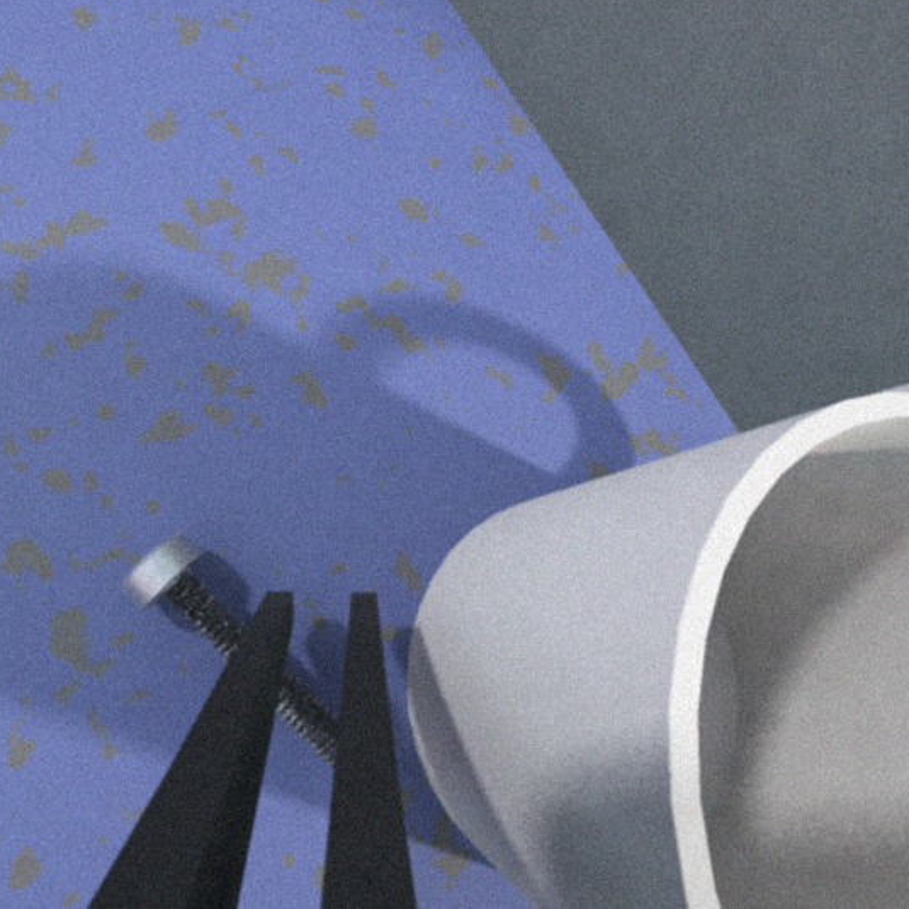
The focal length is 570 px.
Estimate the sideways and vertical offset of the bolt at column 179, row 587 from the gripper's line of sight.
Slide 3 cm to the left and 1 cm up.
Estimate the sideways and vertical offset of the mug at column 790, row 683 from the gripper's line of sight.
Slide 10 cm to the right and 2 cm down.
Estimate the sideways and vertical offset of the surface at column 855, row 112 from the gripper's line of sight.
Slide 29 cm to the right and 15 cm up.
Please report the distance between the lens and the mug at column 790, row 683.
The mug at column 790, row 683 sits about 13 cm away.
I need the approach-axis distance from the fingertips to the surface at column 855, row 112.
28 cm in the pointing direction.
